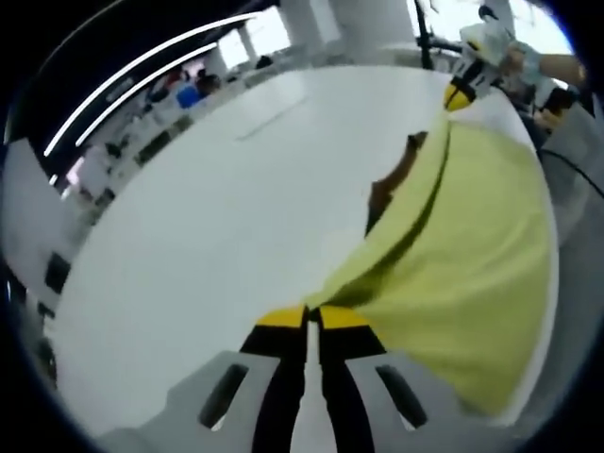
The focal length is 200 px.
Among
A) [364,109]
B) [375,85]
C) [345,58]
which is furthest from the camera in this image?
[345,58]

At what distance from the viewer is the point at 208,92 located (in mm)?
1712

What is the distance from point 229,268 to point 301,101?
47.3cm

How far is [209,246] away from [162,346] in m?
0.139

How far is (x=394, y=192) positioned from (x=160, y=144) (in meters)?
3.192

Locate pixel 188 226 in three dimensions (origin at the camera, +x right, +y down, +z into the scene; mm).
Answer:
(-180, 7, 258)

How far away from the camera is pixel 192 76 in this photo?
3258mm

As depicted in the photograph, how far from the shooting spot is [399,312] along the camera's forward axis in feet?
0.392

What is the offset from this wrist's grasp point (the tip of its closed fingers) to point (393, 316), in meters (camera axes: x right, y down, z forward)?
(0.061, 0.016, -0.004)

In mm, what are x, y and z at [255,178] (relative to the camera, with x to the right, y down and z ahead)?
(-80, -62, 282)

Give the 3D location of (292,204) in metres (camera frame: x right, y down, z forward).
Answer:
(-0.020, -0.019, 0.227)

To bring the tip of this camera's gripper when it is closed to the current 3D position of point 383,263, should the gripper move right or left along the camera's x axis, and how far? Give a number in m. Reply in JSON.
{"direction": "right", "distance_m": 0.060}

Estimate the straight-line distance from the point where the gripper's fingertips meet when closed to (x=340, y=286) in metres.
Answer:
0.027

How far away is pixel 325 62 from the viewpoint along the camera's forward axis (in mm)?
2624

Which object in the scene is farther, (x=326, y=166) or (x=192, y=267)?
(x=326, y=166)

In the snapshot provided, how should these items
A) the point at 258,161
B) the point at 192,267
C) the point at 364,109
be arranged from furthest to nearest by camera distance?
the point at 364,109 → the point at 258,161 → the point at 192,267

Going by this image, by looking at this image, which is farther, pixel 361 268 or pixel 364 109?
pixel 364 109

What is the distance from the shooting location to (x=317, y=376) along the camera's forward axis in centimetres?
11.2

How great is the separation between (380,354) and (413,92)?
546 millimetres

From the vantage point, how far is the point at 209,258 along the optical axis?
0.208 m

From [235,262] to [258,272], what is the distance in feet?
0.104

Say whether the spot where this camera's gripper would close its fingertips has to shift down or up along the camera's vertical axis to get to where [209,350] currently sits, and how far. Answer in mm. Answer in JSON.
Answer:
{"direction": "down", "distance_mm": 68}

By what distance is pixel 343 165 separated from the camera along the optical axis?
0.248m

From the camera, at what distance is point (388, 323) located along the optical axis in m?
0.120

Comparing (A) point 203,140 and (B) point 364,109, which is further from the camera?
(A) point 203,140

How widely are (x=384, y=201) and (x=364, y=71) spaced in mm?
722

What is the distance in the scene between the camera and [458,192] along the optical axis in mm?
169
